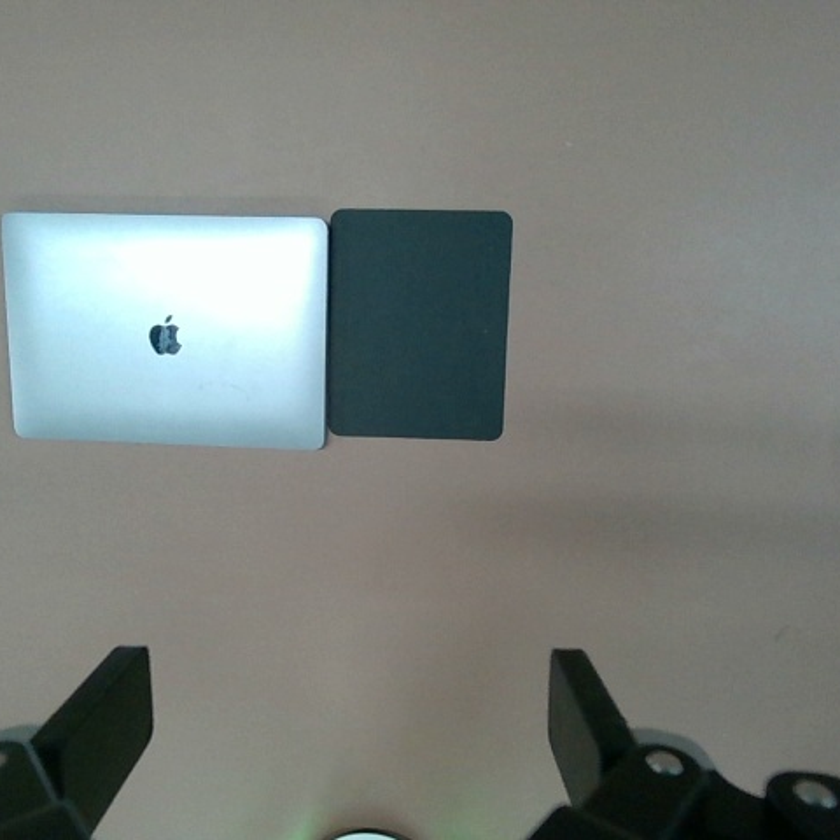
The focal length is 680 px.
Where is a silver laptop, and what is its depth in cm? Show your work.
Position in the image: (163, 328)
Edges: (9, 328), (324, 333)
Span in pixels = sqrt((324 - 9)^2 + (333 - 328)^2) = 315 px
True span ≈ 30.2 cm
Distance from the camera = focal length * true span / span in pixels = 680 * 30.2 / 315 = 65.2 cm
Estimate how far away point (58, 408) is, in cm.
65.1
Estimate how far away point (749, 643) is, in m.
0.661
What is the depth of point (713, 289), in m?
0.609
